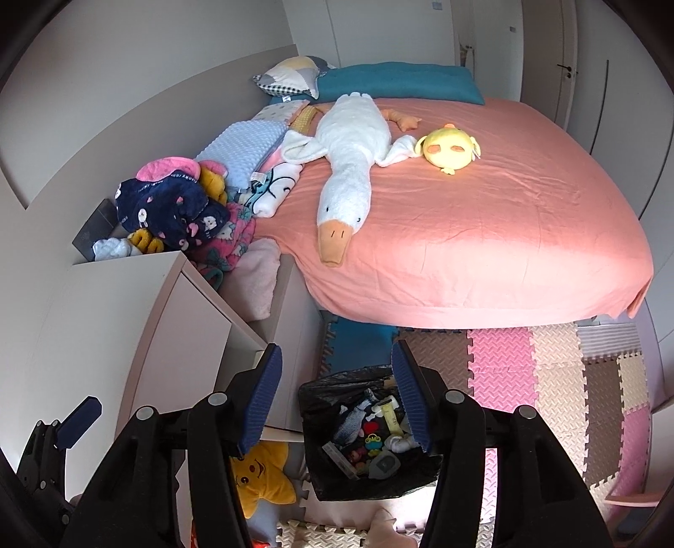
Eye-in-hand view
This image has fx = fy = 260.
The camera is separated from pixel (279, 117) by 1.06 metres.
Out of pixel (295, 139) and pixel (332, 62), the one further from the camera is pixel (332, 62).
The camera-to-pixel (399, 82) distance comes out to 1.21 metres.
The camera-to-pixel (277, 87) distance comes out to 1.23 metres.
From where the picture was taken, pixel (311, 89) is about 1.25 metres away.
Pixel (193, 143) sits 0.83 metres from the camera.
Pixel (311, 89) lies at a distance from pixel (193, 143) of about 0.86 metres.
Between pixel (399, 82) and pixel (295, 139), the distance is 0.99 metres.
